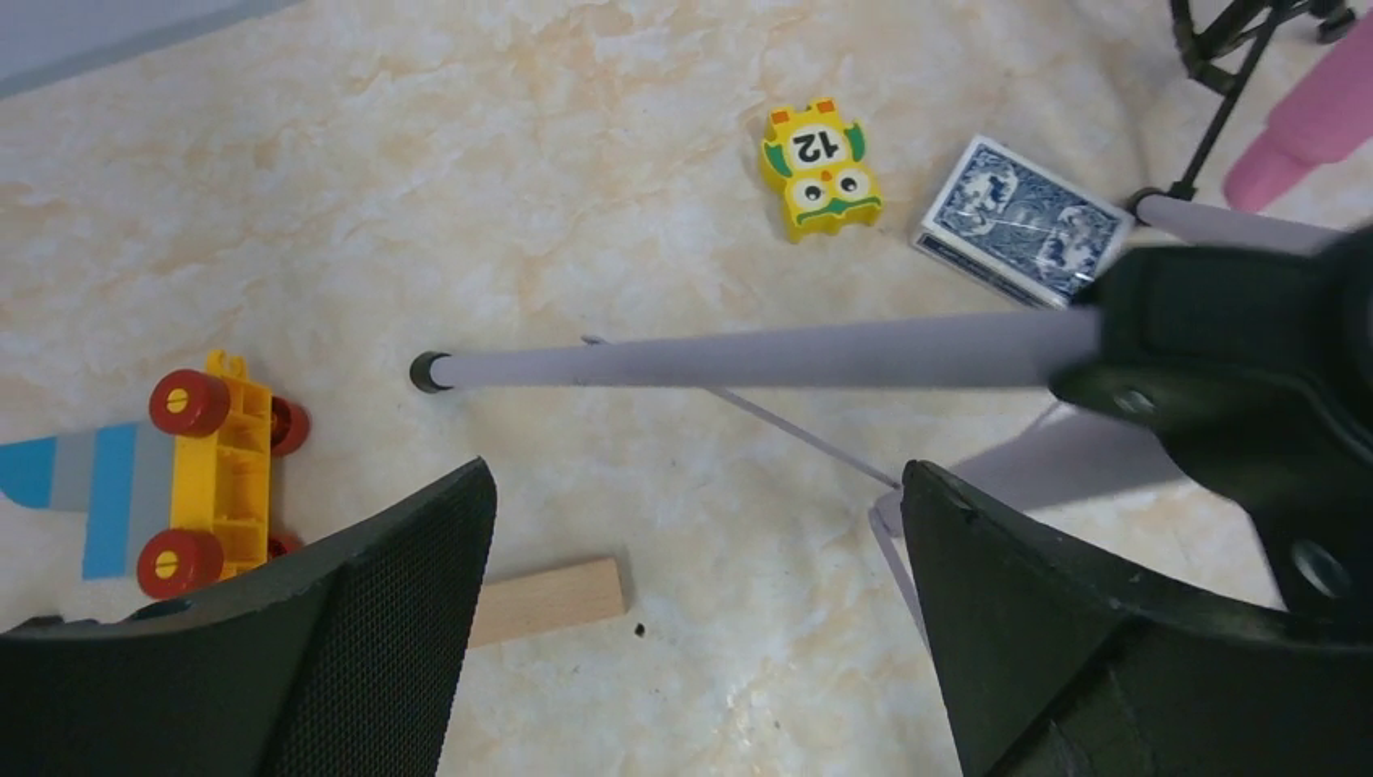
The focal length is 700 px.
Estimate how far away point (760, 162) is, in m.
0.371
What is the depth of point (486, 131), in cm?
37.9
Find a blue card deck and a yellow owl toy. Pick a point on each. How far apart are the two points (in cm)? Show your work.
Blue card deck: at (1027, 233), depth ≈ 34.6 cm
Yellow owl toy: at (813, 165), depth ≈ 35.5 cm
Offset in the image plane ≈ 11.1 cm
Depth offset = 35.5 − 34.6 = 0.9 cm
Total distance = √(offset in the image plane² + depth offset²) = √(11.1² + 0.9²) = 11.1 cm
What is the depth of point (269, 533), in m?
0.309
